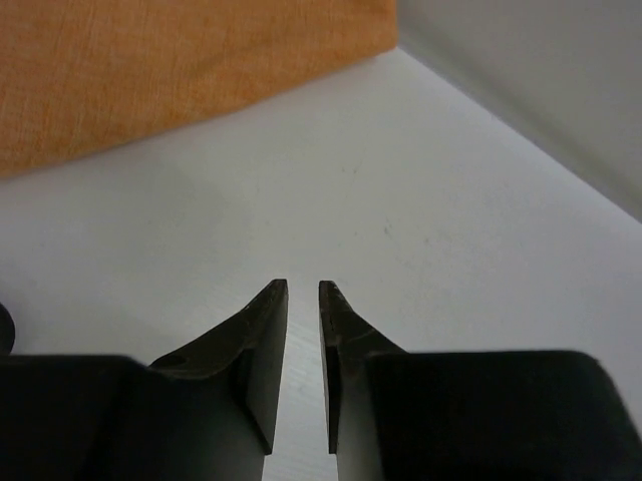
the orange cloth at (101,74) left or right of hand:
left
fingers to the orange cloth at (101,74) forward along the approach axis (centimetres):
16
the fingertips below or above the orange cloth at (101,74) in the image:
below
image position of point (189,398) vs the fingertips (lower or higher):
lower
